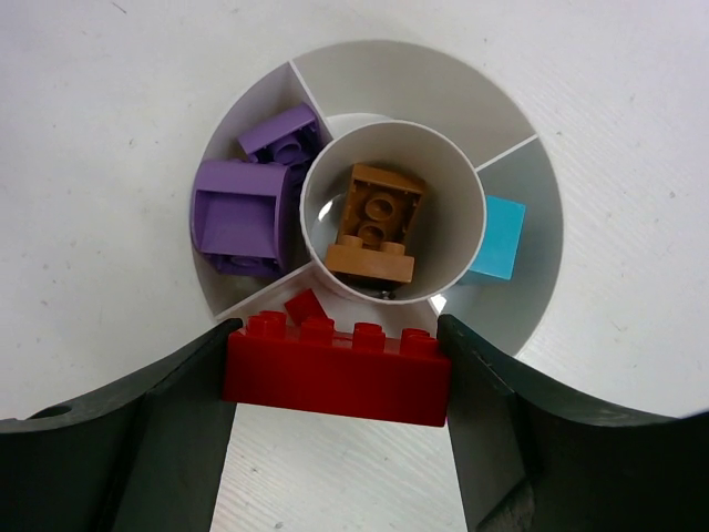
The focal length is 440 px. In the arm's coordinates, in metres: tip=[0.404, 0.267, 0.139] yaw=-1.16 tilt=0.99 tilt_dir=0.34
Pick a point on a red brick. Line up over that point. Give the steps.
Red brick: pixel (335, 367)
Going straight down, the gripper lands at: (341, 325)
Error right in the image ≈ -0.004 m
Error up in the image ≈ -0.011 m
Image right, in the arm's axes = (cos(yaw), sin(yaw)) = (cos(-1.16), sin(-1.16)) = (0.399, -0.917)
Image up, in the arm's axes = (-sin(yaw), cos(yaw)) = (0.917, 0.399)
Move = error right × image right + error up × image up = -0.004 × (0.399, -0.917) + (-0.011) × (0.917, 0.399) = (-0.012, -0.001) m
Target = tip + move = (0.404, 0.267) + (-0.012, -0.001) = (0.392, 0.266) m
Length of the move = √((-0.012)² + (-0.001)²) = 0.012 m
Already lined up (within 0.02 m)? 0.012 < 0.02, so yes
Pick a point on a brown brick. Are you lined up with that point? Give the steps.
Brown brick: pixel (376, 222)
Going straight down, the gripper lands at: (341, 325)
Error right in the image ≈ 0.019 m
Error up in the image ≈ 0.045 m
Image right, in the arm's axes = (cos(yaw), sin(yaw)) = (cos(-1.16), sin(-1.16)) = (0.399, -0.917)
Image up, in the arm's axes = (-sin(yaw), cos(yaw)) = (0.917, 0.399)
Move = error right × image right + error up × image up = 0.019 × (0.399, -0.917) + 0.045 × (0.917, 0.399) = (0.049, 0.001) m
Target = tip + move = (0.404, 0.267) + (0.049, 0.001) = (0.453, 0.268) m
Length of the move = √(0.049² + 0.001²) = 0.049 m
Lined up (within 0.02 m)? 0.049 ≥ 0.02, so no
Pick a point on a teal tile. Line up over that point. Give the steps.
Teal tile: pixel (495, 253)
Going straight down, the gripper lands at: (341, 325)
Error right in the image ≈ 0.063 m
Error up in the image ≈ 0.028 m
Image right, in the arm's axes = (cos(yaw), sin(yaw)) = (cos(-1.16), sin(-1.16)) = (0.399, -0.917)
Image up, in the arm's axes = (-sin(yaw), cos(yaw)) = (0.917, 0.399)
Move = error right × image right + error up × image up = 0.063 × (0.399, -0.917) + 0.028 × (0.917, 0.399) = (0.051, -0.047) m
Target = tip + move = (0.404, 0.267) + (0.051, -0.047) = (0.455, 0.220) m
Length of the move = √(0.051² + (-0.047)²) = 0.069 m
Already lined up (within 0.02 m)? 0.069 ≥ 0.02, so no
